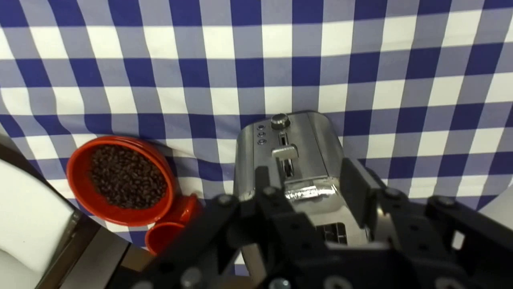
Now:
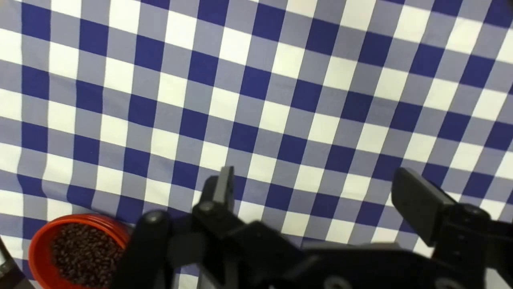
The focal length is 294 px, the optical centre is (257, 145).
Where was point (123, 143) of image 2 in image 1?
[119, 55]
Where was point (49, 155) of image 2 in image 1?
[54, 89]
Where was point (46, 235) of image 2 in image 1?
[81, 165]
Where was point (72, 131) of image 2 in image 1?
[65, 55]
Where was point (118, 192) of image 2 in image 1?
[134, 110]
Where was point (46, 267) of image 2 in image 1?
[93, 198]
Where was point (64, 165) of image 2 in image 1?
[72, 95]
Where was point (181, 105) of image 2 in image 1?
out of view
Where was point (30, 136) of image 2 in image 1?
[29, 72]
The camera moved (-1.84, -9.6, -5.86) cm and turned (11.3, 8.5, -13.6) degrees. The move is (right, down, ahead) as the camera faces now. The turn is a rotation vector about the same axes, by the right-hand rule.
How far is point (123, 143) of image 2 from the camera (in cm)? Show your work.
Same point in image 1: (119, 55)
Lens distortion: small
Corrected for the turn = (119, 55) rotated by (-11.3, -8.5, 13.6) degrees = (91, 75)
Disparity in y = 75 - 143 = -68 px
Pixels from centre = 75 - 145 = -70 px
Depth = (focal length * move down - pixels from centre * move ahead) / disparity = (294 * (-9.6) - (-70) * (-5.86)) / (-68) = (-2822.4 - 410.2) / (-68) = -3232.6 / (-68) = 47.5 cm
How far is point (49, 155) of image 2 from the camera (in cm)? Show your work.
Same point in image 1: (54, 89)
Lens distortion: small
Corrected for the turn = (54, 89) rotated by (-11.3, -8.5, 13.6) degrees = (6, 89)
Disparity in y = 89 - 155 = -66 px
Pixels from centre = 89 - 145 = -56 px
Depth = (focal length * move down - pixels from centre * move ahead) / disparity = (294 * (-9.6) - (-56) * (-5.86)) / (-66) = (-2822.4 - 328.16) / (-66) = -3150.56 / (-66) = 47.7 cm
